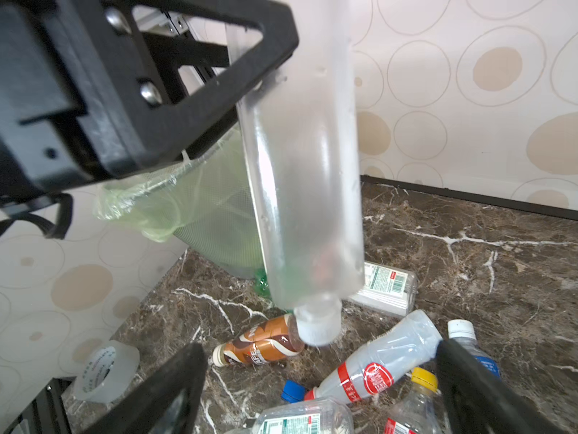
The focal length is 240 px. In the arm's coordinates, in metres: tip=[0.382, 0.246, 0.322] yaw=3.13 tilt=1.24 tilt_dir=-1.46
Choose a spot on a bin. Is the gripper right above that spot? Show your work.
Bin: pixel (206, 210)
Spot straight below the gripper: (401, 429)
Error right in the picture ≈ -0.215 m
Error up in the picture ≈ 0.227 m
Picture right, in the arm's axes = (cos(yaw), sin(yaw)) = (cos(3.13), sin(3.13)) = (-1.000, 0.012)
Picture up, in the arm's axes = (-sin(yaw), cos(yaw)) = (-0.012, -1.000)
Move = error right × picture right + error up × picture up = -0.215 × (-1.000, 0.012) + 0.227 × (-0.012, -1.000) = (0.212, -0.230) m
New position = tip + move = (0.382, 0.246) + (0.212, -0.230) = (0.594, 0.016) m
Length of the move = √(0.212² + (-0.230)²) = 0.313 m
Lined up (within 0.02 m)? 0.313 ≥ 0.02, so no
